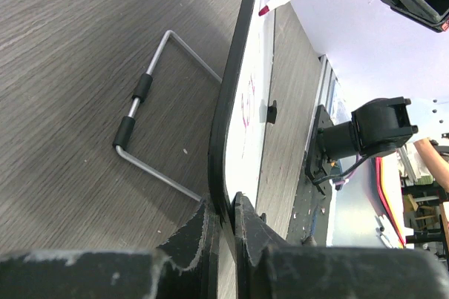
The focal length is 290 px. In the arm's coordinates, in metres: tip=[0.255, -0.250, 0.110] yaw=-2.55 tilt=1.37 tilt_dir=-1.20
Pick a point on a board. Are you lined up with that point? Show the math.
Board: at (230, 165)
Where the gripper would land if lowered vertically: (125, 225)
Error right in the picture ≈ -0.020 m, after correcting for the viewing angle (in raw pixels, the point is right of the landing spot)
Error up in the picture ≈ 0.008 m
Picture right, in the arm's axes = (cos(yaw), sin(yaw)) = (cos(-2.55), sin(-2.55)) = (-0.830, -0.558)
Picture up, in the arm's axes = (-sin(yaw), cos(yaw)) = (0.558, -0.830)
Move = error right * picture right + error up * picture up = -0.020 * (-0.830, -0.558) + 0.008 * (0.558, -0.830) = (0.021, 0.005) m
New position = tip + move = (0.255, -0.250) + (0.021, 0.005) = (0.276, -0.245) m
Length of the move = sqrt(0.021^2 + 0.005^2) = 0.022 m
Lined up (within 0.02 m)? 0.022 >= 0.02, so no
